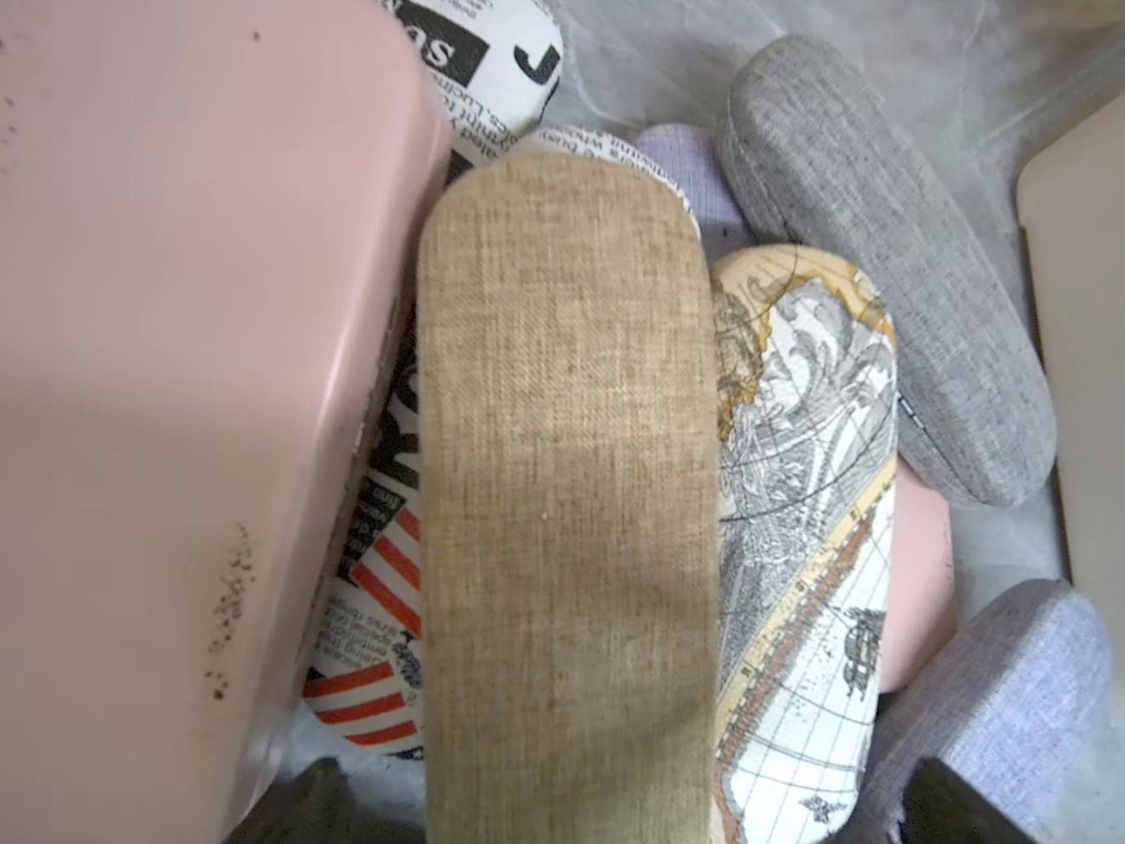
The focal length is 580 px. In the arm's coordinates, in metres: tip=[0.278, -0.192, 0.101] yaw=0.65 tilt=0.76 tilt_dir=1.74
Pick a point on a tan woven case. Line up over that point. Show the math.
Tan woven case: at (570, 493)
Spot straight below the gripper: (588, 765)
Error right in the picture ≈ -0.008 m
Error up in the picture ≈ 0.047 m
Picture right, in the arm's axes = (cos(yaw), sin(yaw)) = (cos(0.65), sin(0.65)) = (0.796, 0.605)
Picture up, in the arm's axes = (-sin(yaw), cos(yaw)) = (-0.605, 0.796)
Move = error right × picture right + error up × picture up = -0.008 × (0.796, 0.605) + 0.047 × (-0.605, 0.796) = (-0.035, 0.033) m
New position = tip + move = (0.278, -0.192) + (-0.035, 0.033) = (0.243, -0.159) m
Length of the move = √((-0.035)² + 0.033²) = 0.048 m
Lined up already (within 0.02 m)? 0.048 ≥ 0.02, so no
